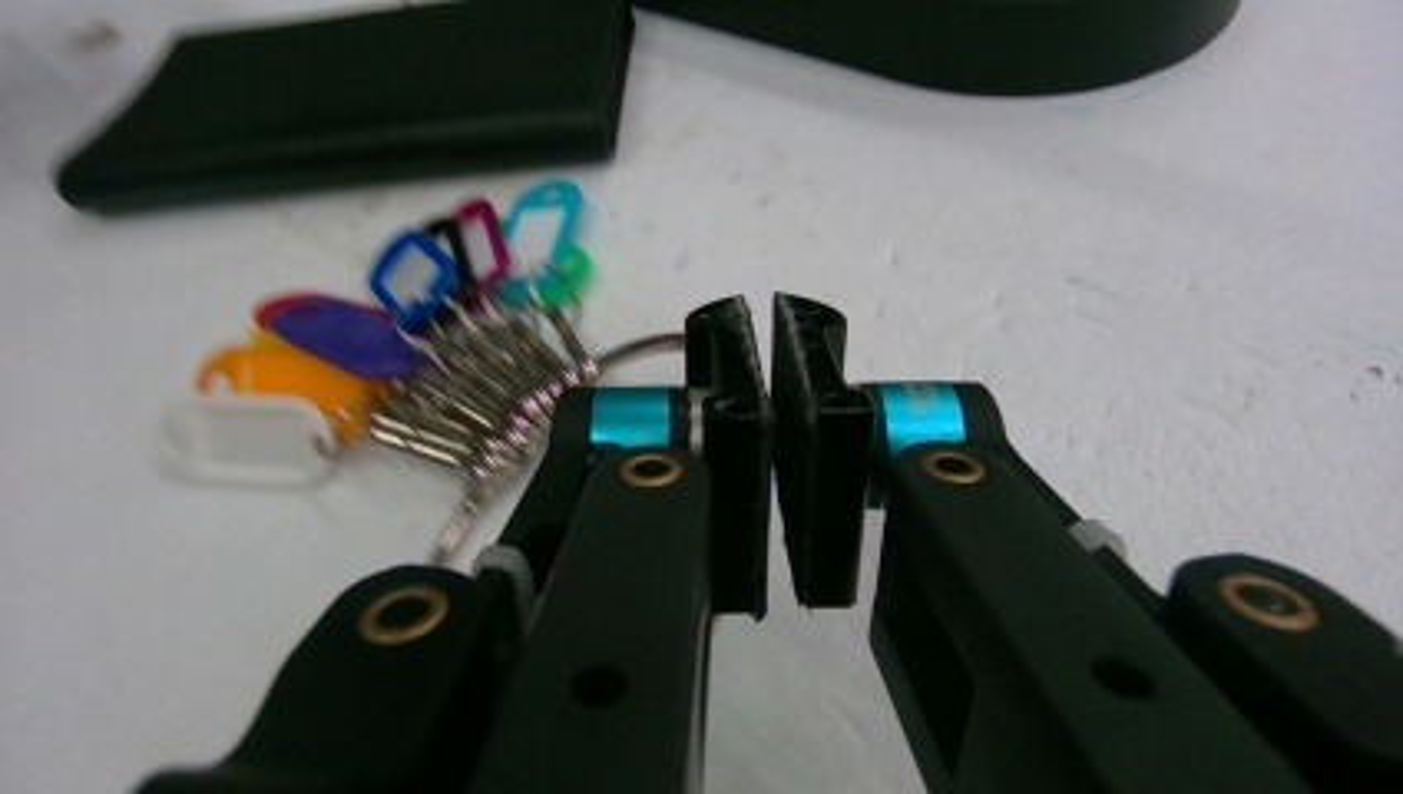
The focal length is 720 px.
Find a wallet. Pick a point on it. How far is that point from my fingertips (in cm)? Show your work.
Where the fingertips would meet: pixel (757, 438), depth ~ 11.2 cm
Wallet: pixel (471, 84), depth ~ 23.3 cm
Ahead = object depth - fingertip depth = 23.3 - 11.2 = 12.1 cm
Right of the fingertips ~ -8.3 cm
Down from the fingertips ~ -10.8 cm
Distance = sqrt(ahead**2 + right**2 + down**2) = sqrt(12.1**2 + (-8.3)**2 + (-10.8)**2) = 18.2 cm
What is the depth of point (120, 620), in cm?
15.4
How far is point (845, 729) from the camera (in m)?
0.123
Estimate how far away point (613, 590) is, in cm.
5.8
